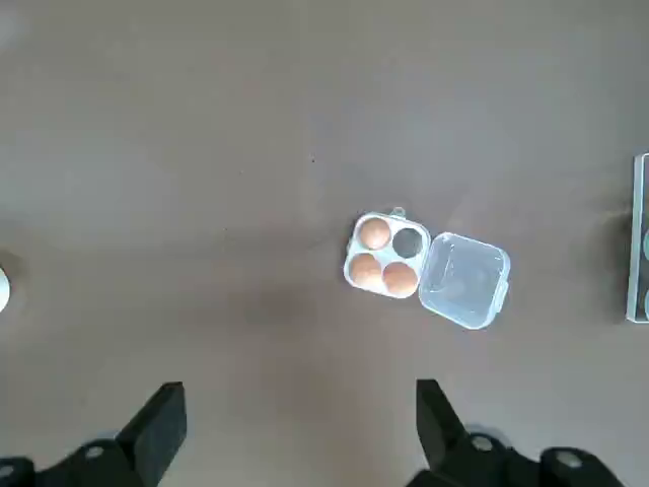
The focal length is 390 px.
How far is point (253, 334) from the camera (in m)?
0.579
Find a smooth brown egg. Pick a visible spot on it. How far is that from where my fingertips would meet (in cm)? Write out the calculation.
Where the fingertips would meet: pixel (304, 382), depth ≈ 15.6 cm
Smooth brown egg: pixel (363, 266), depth ≈ 51.7 cm
Ahead = object depth − fingertip depth = 51.7 − 15.6 = 36.1 cm
Right of the fingertips ≈ 5.8 cm
Down from the fingertips ≈ -2.7 cm
Straight-line distance = √(ahead² + right² + down²) = √(36.1² + 5.8² + (-2.7)²) = 36.7 cm
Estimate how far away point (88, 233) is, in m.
0.579
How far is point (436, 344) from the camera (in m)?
0.565
